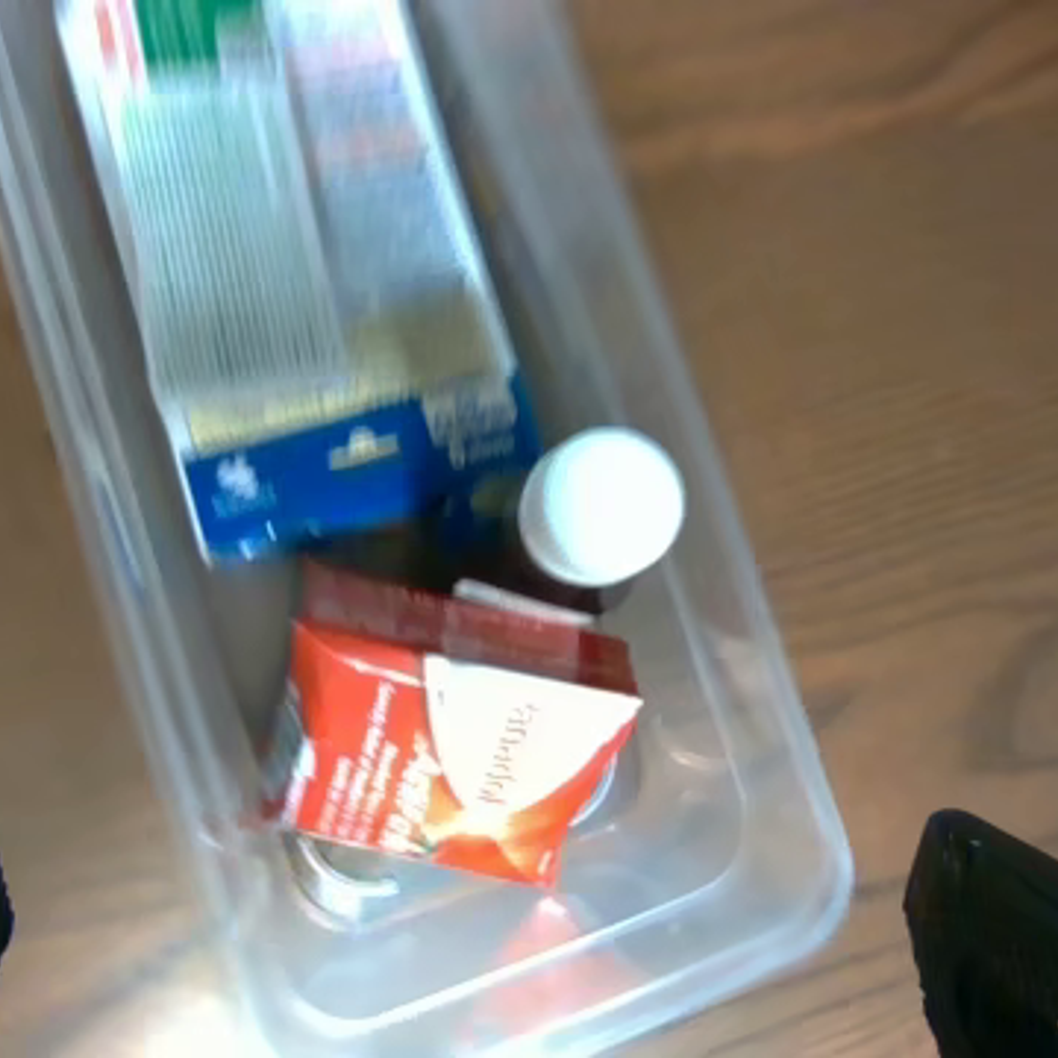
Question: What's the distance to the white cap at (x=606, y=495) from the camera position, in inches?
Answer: 7.5 in

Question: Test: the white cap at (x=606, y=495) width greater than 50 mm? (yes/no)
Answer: No

